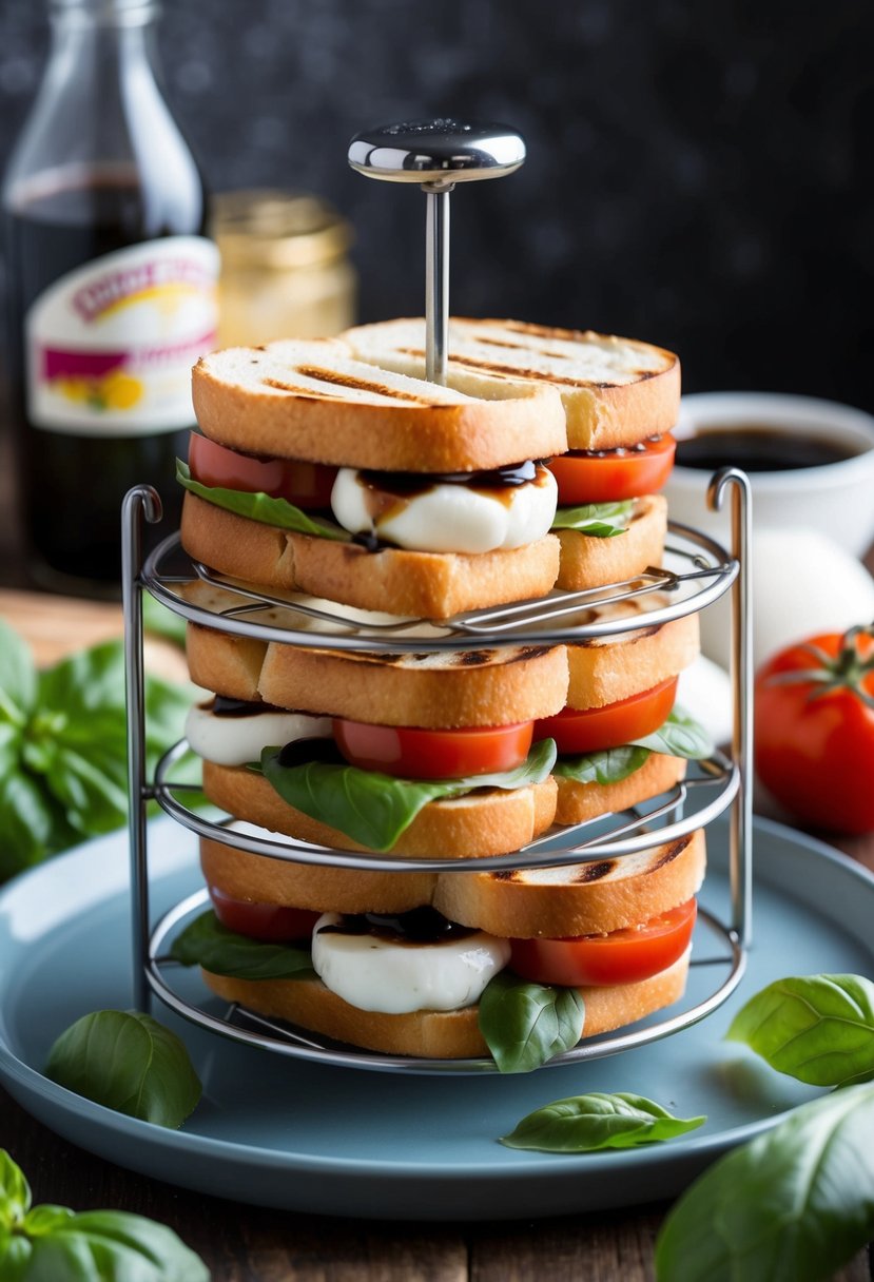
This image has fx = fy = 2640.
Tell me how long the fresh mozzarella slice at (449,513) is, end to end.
approximately 5.5 centimetres
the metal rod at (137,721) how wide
approximately 0.4 centimetres
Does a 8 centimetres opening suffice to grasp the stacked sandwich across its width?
no
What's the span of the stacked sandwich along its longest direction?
approximately 19.0 centimetres
